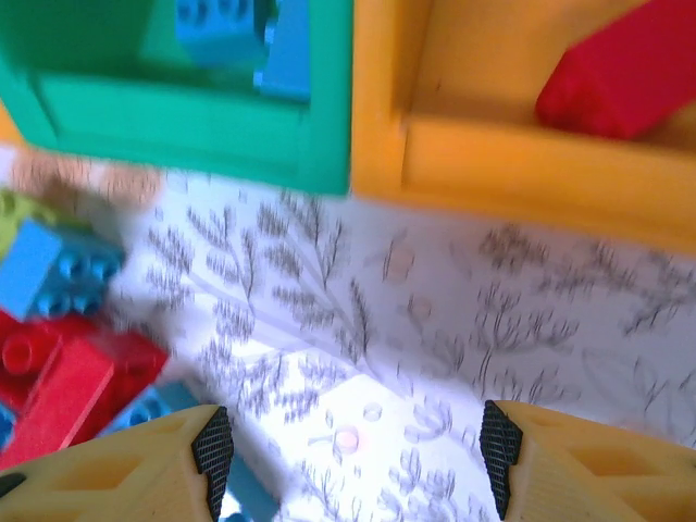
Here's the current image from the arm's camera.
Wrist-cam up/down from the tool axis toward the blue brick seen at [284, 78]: up
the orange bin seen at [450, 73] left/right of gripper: right
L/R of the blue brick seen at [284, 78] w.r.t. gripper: left
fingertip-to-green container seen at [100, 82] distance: 0.131 metres
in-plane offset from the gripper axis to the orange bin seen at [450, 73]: 0.037 metres to the right, 0.068 metres up
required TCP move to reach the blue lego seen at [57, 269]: 0.106 metres to the left, 0.005 metres up, 0.066 metres forward
